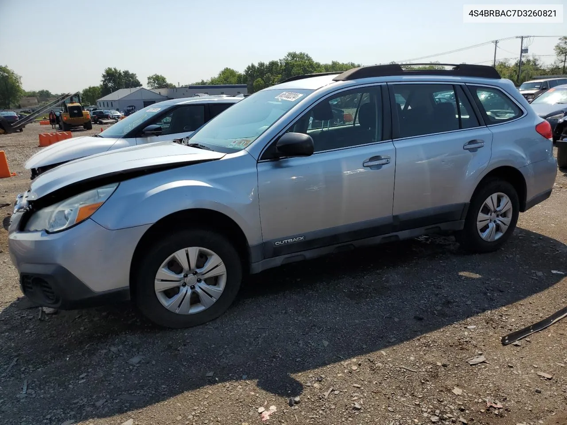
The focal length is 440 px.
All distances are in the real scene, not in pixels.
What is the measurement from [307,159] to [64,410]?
2.40 m

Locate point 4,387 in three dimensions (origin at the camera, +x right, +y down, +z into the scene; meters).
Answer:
(-1.76, 1.10, 2.76)

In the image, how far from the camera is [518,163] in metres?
4.54

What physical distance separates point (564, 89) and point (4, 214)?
1501cm

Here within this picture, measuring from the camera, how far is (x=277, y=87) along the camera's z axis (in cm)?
444

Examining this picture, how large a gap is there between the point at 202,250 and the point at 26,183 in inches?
329

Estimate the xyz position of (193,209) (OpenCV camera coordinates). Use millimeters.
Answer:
(-655, -24, 3188)

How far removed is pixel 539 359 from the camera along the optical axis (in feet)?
9.55

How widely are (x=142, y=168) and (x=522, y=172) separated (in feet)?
12.5

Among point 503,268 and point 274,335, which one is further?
point 503,268

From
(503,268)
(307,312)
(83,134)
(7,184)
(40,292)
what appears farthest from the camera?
(83,134)

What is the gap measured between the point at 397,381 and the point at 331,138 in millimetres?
2007

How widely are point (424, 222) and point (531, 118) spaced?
1.77 metres

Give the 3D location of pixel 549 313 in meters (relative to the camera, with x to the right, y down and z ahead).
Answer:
(2.12, 0.80, 3.50)

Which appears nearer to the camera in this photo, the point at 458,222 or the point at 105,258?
the point at 105,258

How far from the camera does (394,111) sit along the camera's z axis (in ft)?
13.3

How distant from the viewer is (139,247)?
3.12 metres

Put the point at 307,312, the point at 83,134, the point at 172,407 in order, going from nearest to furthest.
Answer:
1. the point at 172,407
2. the point at 307,312
3. the point at 83,134

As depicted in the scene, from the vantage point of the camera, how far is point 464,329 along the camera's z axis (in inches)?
130

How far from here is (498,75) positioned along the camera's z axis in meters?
4.75

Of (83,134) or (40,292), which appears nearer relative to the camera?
(40,292)

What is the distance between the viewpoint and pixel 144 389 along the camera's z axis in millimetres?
2717

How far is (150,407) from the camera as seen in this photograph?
2.56m
